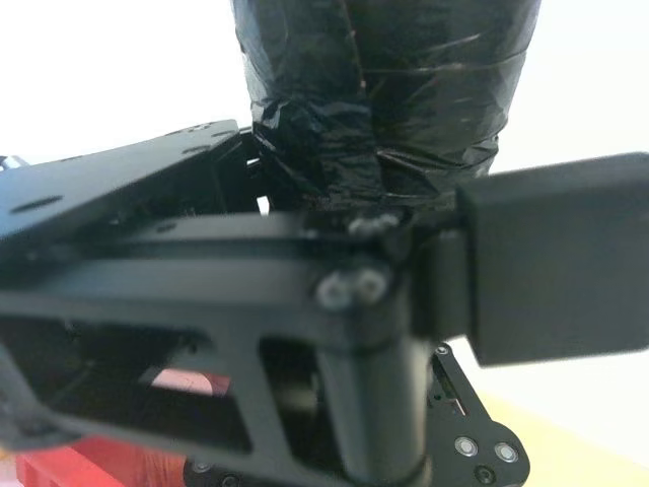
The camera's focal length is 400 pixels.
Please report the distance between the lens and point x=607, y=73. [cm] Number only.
26.9
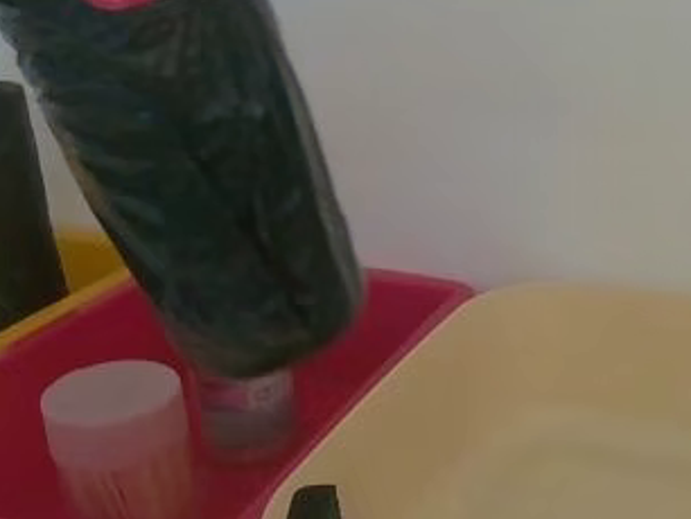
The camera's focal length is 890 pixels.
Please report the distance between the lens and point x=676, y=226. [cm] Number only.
40.0
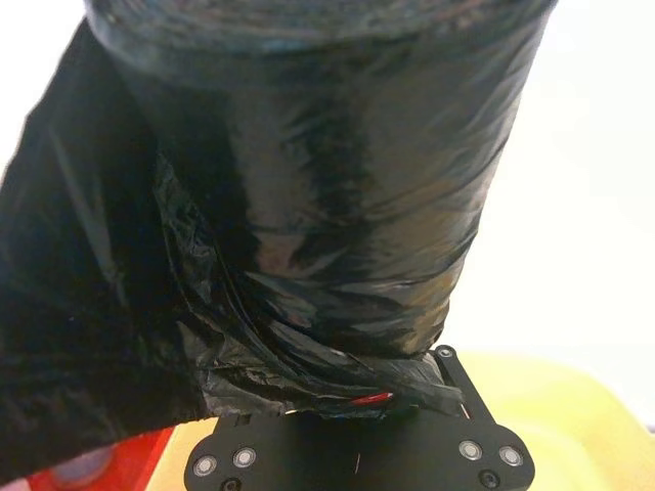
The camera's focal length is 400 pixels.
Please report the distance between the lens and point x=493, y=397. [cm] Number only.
38.5
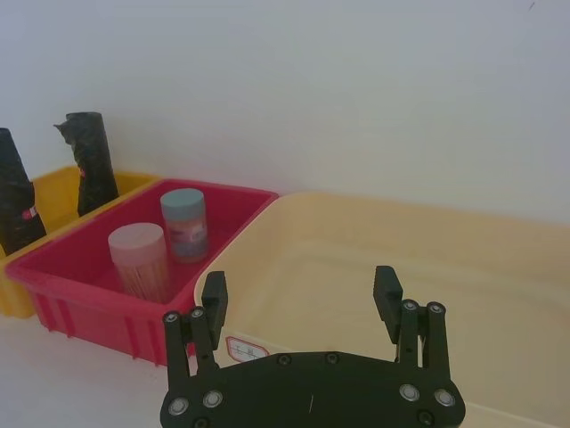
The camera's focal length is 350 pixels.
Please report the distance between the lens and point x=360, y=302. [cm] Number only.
36.2
